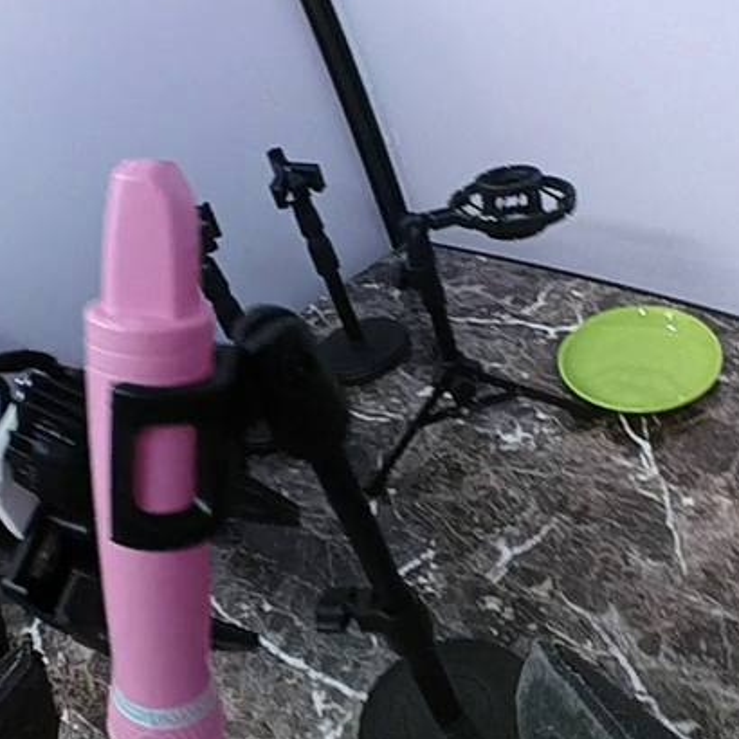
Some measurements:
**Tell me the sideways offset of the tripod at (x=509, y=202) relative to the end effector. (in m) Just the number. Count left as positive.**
-0.158

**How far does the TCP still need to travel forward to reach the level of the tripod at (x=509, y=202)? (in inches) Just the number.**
14.3

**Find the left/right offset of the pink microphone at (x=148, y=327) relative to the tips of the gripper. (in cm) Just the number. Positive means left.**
+3.2

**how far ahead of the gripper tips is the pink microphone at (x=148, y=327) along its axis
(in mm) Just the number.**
66

